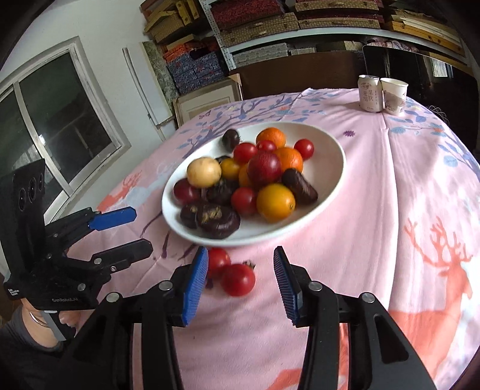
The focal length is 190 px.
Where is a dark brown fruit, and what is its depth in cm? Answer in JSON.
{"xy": [294, 180], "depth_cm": 17.5}
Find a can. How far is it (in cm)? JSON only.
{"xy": [369, 84], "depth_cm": 28.2}
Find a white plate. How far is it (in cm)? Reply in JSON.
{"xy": [324, 169], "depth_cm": 21.5}
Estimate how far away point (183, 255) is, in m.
0.209
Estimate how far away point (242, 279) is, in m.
0.142
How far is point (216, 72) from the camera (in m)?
1.190
